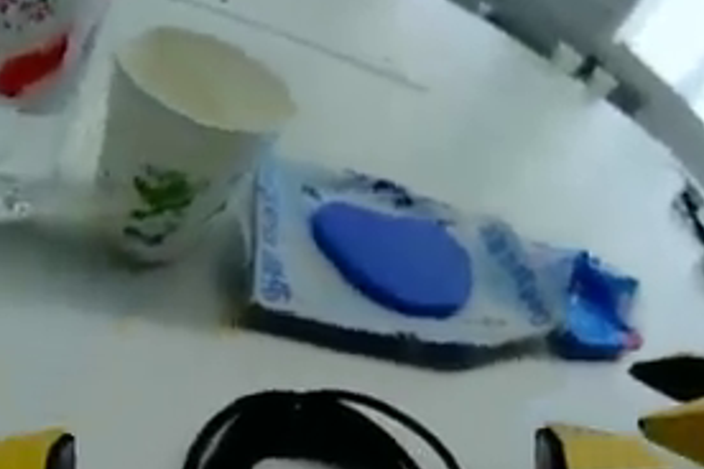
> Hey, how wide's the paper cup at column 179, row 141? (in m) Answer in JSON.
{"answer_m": 0.058}
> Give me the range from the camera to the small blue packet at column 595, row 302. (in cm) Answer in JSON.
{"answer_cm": 37.5}
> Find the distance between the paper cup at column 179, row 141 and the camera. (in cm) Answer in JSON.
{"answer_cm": 17.6}
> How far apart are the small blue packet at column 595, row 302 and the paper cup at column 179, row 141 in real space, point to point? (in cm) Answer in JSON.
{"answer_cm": 35.6}
